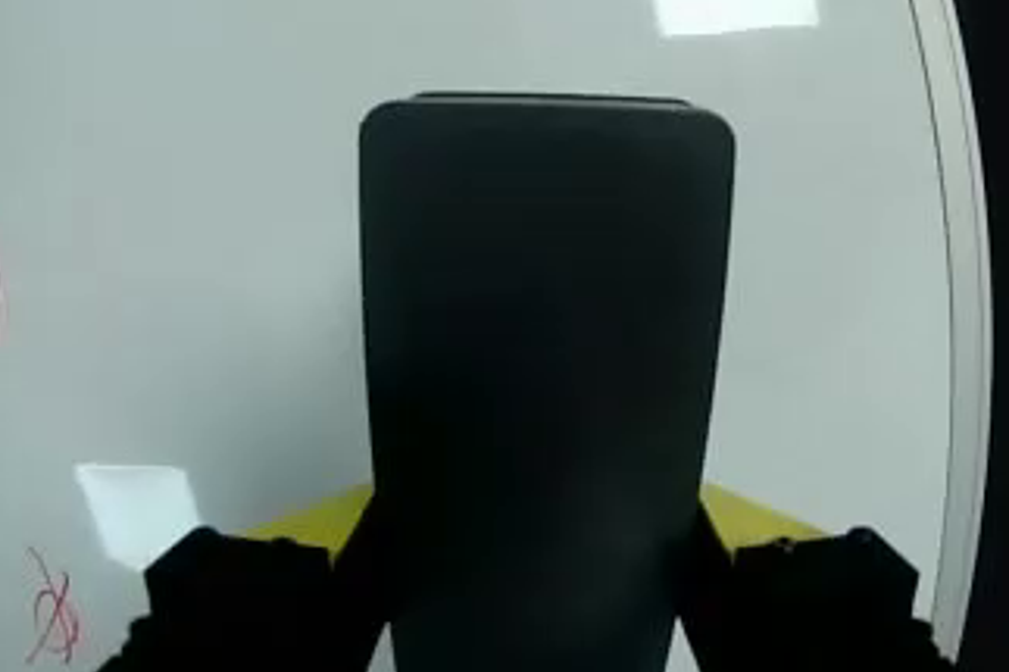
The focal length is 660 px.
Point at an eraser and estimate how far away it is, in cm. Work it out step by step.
Location: (541, 404)
Edge pixels: (370, 414), (710, 414)
Apparent size = 710 - 370 = 340 px
Real size ~ 5.0 cm
Distance from the camera = focal length * real size / apparent size = 660 * 5.0 / 340 = 9.7 cm
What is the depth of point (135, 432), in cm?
18.6
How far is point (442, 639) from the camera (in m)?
0.100
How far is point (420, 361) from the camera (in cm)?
9.1
